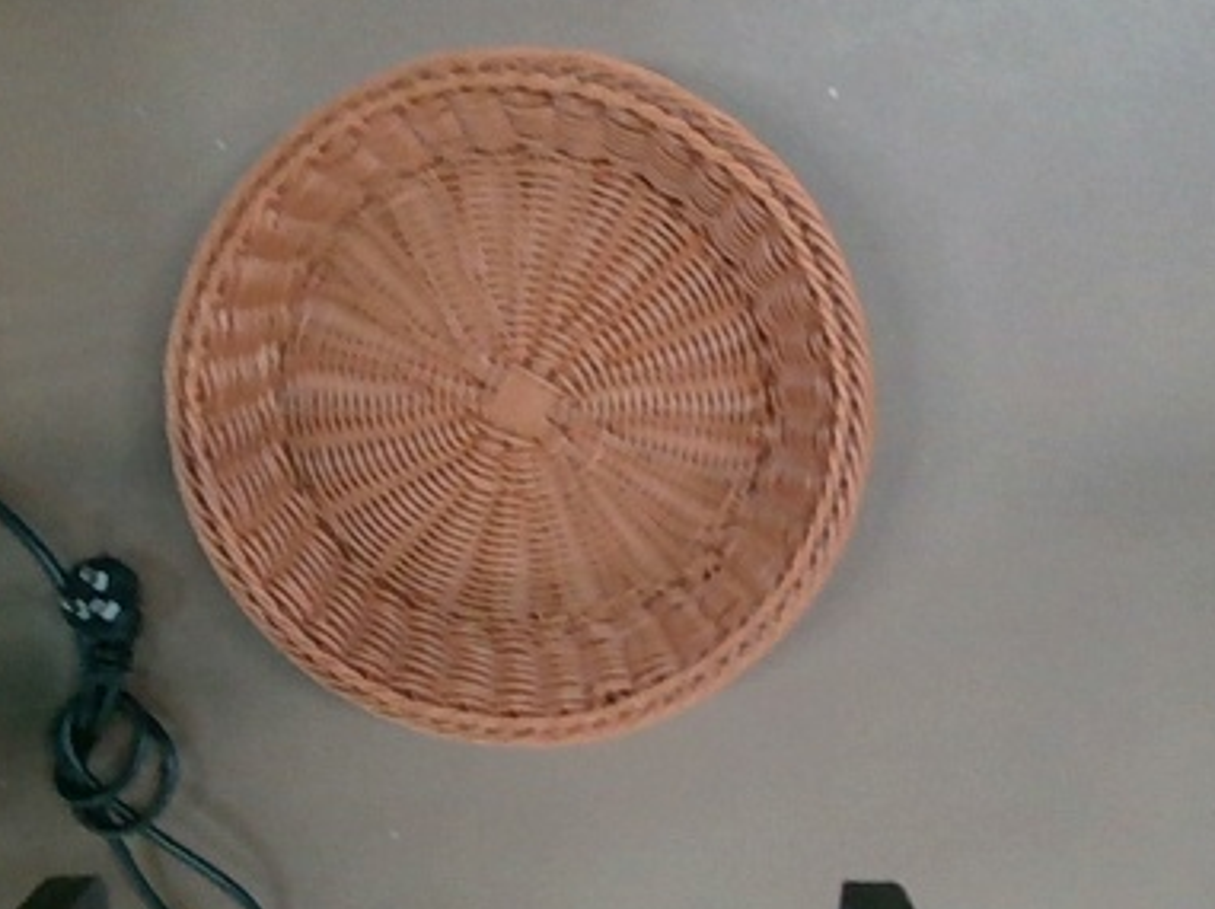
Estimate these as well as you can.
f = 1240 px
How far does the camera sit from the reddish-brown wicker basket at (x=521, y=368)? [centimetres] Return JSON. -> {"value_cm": 54.7}
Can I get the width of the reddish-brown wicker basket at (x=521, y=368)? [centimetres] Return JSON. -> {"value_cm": 29.0}
